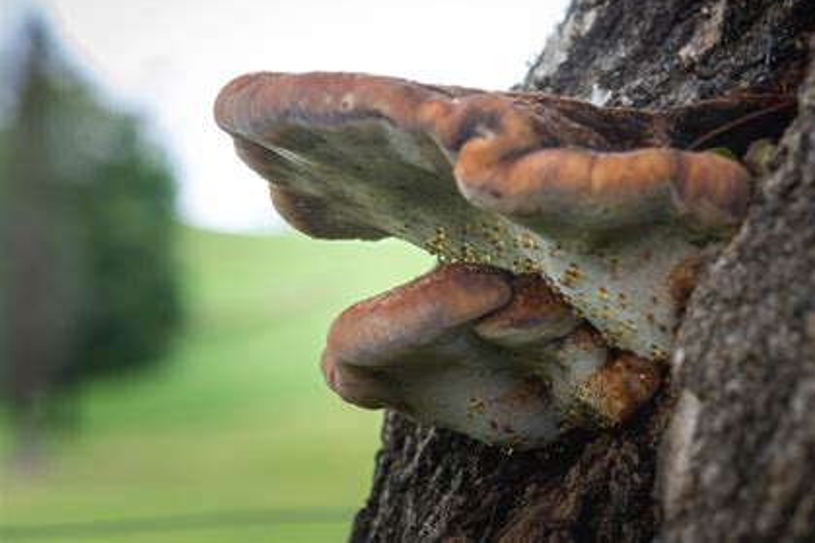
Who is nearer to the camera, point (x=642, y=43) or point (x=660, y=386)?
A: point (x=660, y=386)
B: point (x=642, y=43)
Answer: A
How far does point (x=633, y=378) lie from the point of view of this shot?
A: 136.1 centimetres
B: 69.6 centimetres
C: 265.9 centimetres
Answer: B
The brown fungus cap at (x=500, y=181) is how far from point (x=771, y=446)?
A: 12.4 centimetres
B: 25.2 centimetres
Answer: A
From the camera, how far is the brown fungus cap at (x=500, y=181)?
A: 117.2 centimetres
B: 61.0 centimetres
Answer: B
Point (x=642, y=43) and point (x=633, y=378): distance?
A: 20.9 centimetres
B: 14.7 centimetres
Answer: A
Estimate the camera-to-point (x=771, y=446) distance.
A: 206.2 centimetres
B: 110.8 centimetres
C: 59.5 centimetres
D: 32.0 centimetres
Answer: C
